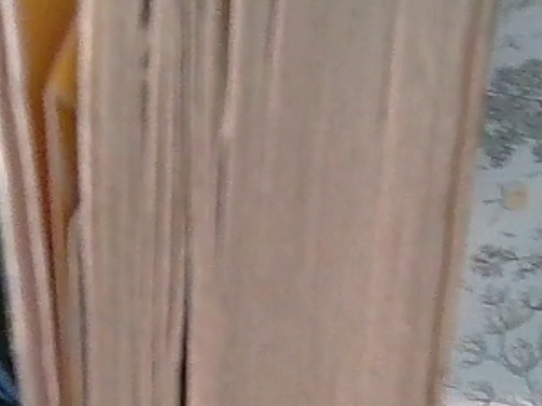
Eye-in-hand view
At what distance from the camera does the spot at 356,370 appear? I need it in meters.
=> 0.05 meters.
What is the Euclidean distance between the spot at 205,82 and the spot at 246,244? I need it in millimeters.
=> 12 millimeters.
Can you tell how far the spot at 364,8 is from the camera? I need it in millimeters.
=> 53 millimeters.
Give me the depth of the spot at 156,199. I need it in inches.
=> 2 inches.
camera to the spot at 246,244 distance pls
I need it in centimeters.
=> 5 centimeters.
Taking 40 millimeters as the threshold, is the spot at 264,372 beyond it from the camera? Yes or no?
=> Yes.
